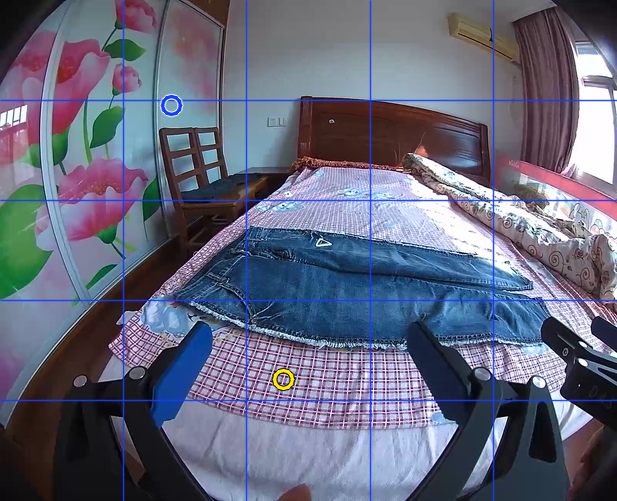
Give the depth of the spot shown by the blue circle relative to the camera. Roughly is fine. 4 ft
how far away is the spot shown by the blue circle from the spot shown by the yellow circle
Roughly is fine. 6 ft
